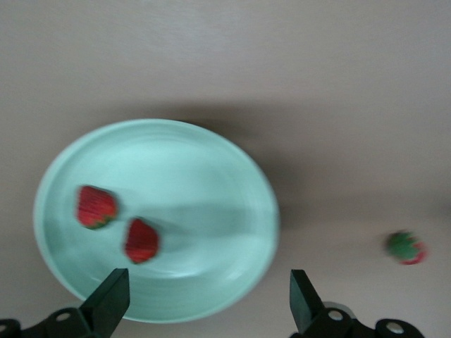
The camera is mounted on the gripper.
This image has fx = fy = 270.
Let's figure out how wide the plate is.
Measured across, the plate comes to 20 cm.
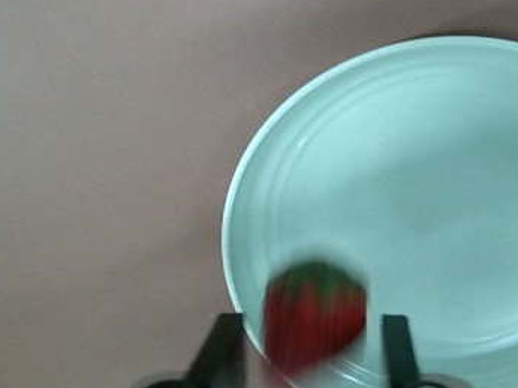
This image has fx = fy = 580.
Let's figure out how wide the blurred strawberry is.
Measured across, the blurred strawberry comes to 5 cm.
